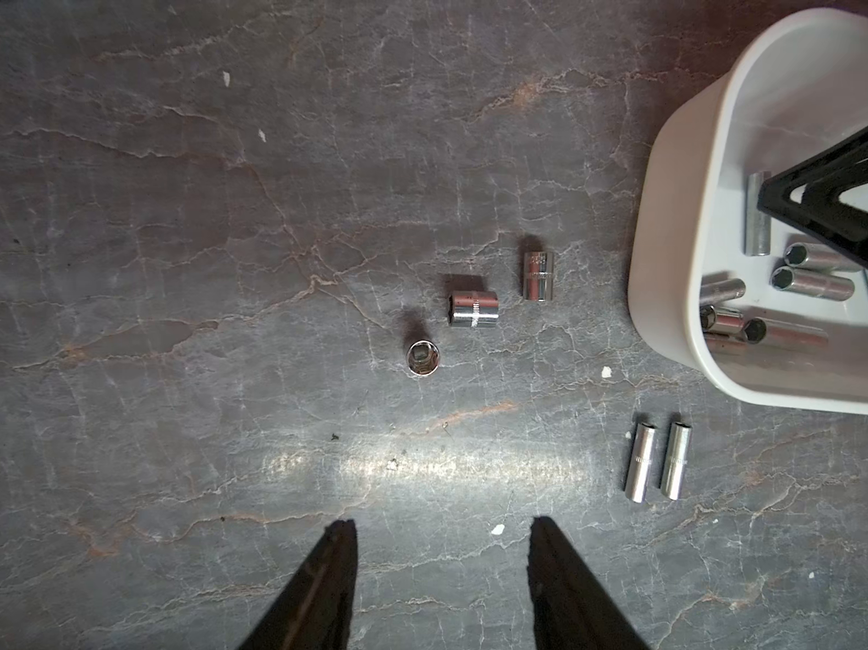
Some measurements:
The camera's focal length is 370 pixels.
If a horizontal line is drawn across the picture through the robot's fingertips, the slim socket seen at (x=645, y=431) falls above it.
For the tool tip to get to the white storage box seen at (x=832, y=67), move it 194mm right, 113mm up and 156mm forward.
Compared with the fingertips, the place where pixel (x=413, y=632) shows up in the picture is lower.
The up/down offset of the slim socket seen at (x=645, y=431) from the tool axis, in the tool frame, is 75mm down.
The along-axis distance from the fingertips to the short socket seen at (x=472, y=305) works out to 121mm.
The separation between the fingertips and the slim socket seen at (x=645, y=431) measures 193mm.
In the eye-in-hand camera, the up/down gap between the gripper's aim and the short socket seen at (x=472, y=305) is 8mm up.
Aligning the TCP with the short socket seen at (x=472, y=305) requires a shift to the right.
